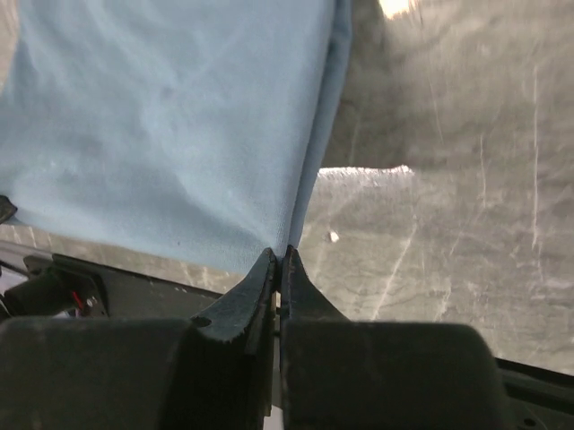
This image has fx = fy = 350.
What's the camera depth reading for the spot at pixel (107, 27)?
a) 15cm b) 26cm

b

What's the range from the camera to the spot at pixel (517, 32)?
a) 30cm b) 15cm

b

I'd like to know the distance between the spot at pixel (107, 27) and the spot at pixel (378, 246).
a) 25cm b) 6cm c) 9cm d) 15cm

a

